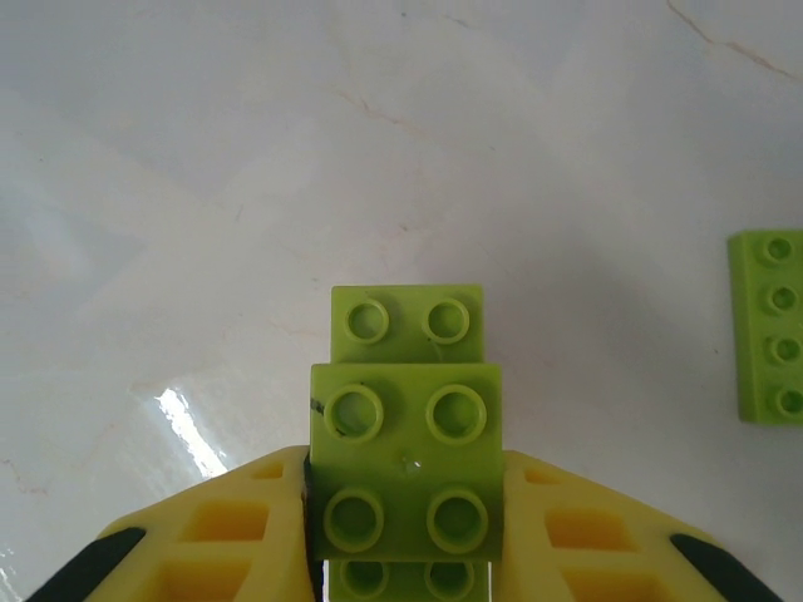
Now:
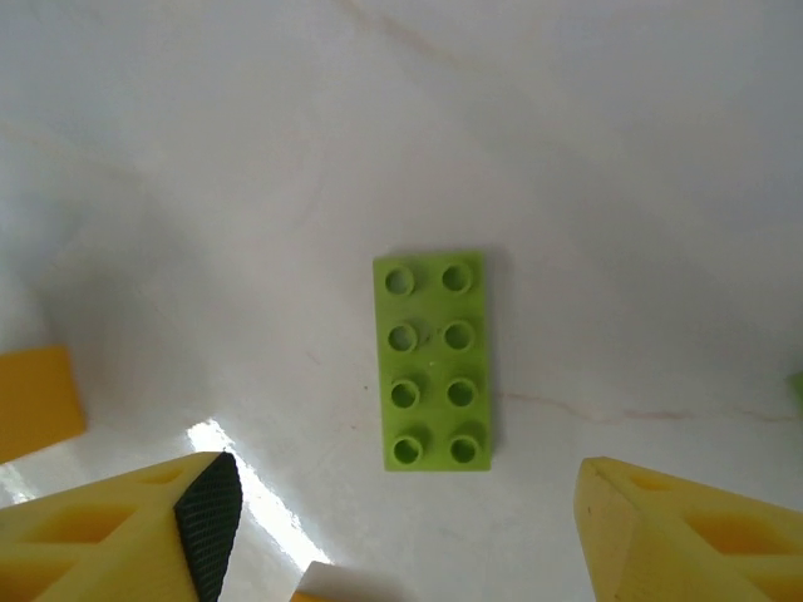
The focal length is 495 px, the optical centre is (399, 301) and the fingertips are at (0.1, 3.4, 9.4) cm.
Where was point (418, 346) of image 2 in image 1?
[798, 307]
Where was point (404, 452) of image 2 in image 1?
[790, 402]
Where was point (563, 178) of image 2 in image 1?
out of view
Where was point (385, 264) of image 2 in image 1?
[764, 231]
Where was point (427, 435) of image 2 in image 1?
out of view
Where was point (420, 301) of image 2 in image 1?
[797, 268]
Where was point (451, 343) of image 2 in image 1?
out of view
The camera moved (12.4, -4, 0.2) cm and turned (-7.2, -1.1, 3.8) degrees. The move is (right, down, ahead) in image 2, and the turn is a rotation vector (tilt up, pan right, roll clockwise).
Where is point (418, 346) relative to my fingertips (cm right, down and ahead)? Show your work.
In image 1: (798, 307)
Lens distortion: small
Without the rotation = (798, 307) rotated by (7.2, 1.1, -3.8) degrees = (815, 217)
Shift in x = 815 - 418 = 397 px
Pixels from centre = 815 - 399 = 416 px
Depth = (focal length * move right - pixels from centre * move ahead) / shift = (495 * 12.4 - 416 * 0.2) / 397 = (6138 - 83.2) / 397 = 6054.8 / 397 = 15.3 cm
Right of the camera = (x - centre x) * depth / focal length = (418 - 399) * 15.3 / 495 = 0.6 cm
Down from the camera = (y - centre y) * depth / focal length = (346 - 301) * 15.3 / 495 = 1.4 cm
Offset = (right, down, depth) - fingertips = (0.6, 1.4, 15.3) - (0.1, 3.4, 9.4) = (0.5, -2.0, 5.9) cm
Between the fingers? no
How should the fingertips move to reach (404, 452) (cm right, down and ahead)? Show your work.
In image 1: (790, 402)
Lens distortion: small
Without the rotation = (790, 402) rotated by (7.2, 1.1, -3.8) degrees = (804, 313)
Shift in x = 804 - 404 = 400 px
Pixels from centre = 804 - 399 = 405 px
Depth = (focal length * move right - pixels from centre * move ahead) / shift = (495 * 12.4 - 405 * 0.2) / 400 = (6138 - 81) / 400 = 6057 / 400 = 15.1 cm
Right of the camera = (x - centre x) * depth / focal length = (404 - 399) * 15.1 / 495 = 0.2 cm
Down from the camera = (y - centre y) * depth / focal length = (452 - 301) * 15.1 / 495 = 4.6 cm
Offset = (right, down, depth) - fingertips = (0.2, 4.6, 15.1) - (0.1, 3.4, 9.4) = (0.1, 1.2, 5.7) cm
Between the fingers? no
